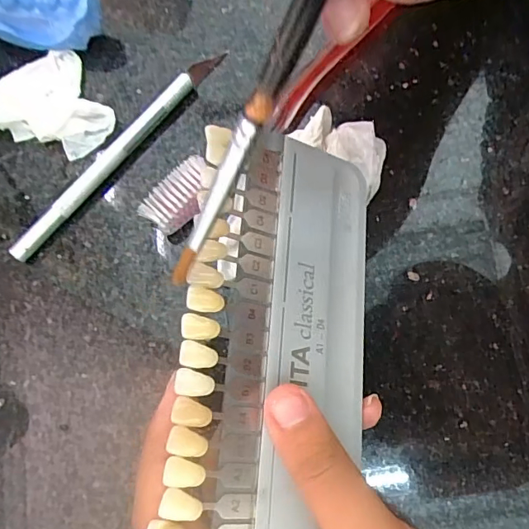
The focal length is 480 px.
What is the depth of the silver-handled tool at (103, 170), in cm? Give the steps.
Edge pixels: (210, 58), (14, 259)
Physical size across the line of sight ≈ 13.1 cm
Apparent size = sqrt((210 - 14)^2 + (259 - 58)^2) = 281 px
Distance from the camera = focal length * physical size / apparent size = 480 * 13.1 / 281 = 22.4 cm
